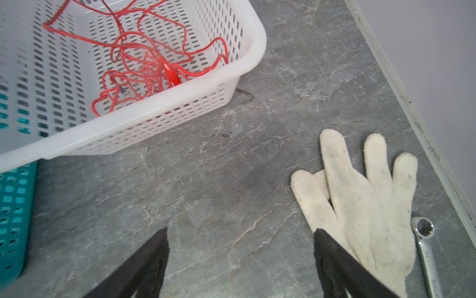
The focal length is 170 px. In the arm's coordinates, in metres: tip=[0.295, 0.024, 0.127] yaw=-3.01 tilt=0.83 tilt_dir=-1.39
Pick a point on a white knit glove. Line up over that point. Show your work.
White knit glove: pixel (367, 220)
Going straight down, the gripper lands at: (243, 223)
Error right in the image: about 0.140 m
Error up in the image: about 0.003 m
Image right, in the arm's axes = (cos(yaw), sin(yaw)) = (cos(-3.01), sin(-3.01)) = (-0.991, -0.131)
Image up, in the arm's axes = (-sin(yaw), cos(yaw)) = (0.131, -0.991)
Move = error right * image right + error up * image up = 0.140 * (-0.991, -0.131) + 0.003 * (0.131, -0.991) = (-0.138, -0.021) m
Goal = tip + move = (0.295, 0.024) + (-0.138, -0.021) = (0.157, 0.003) m
Distance to move = sqrt((-0.138)^2 + (-0.021)^2) = 0.140 m
Lined up to begin with (within 0.02 m)? 0.140 >= 0.02, so no
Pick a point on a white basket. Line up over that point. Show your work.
White basket: pixel (53, 66)
Going straight down, the gripper lands at: (243, 223)
Error right in the image: about -0.245 m
Error up in the image: about 0.179 m
Image right, in the arm's axes = (cos(yaw), sin(yaw)) = (cos(-3.01), sin(-3.01)) = (-0.991, -0.131)
Image up, in the arm's axes = (-sin(yaw), cos(yaw)) = (0.131, -0.991)
Move = error right * image right + error up * image up = -0.245 * (-0.991, -0.131) + 0.179 * (0.131, -0.991) = (0.266, -0.145) m
Goal = tip + move = (0.295, 0.024) + (0.266, -0.145) = (0.561, -0.121) m
Distance to move = sqrt(0.266^2 + (-0.145)^2) = 0.303 m
Lined up to begin with (within 0.02 m)? 0.303 >= 0.02, so no
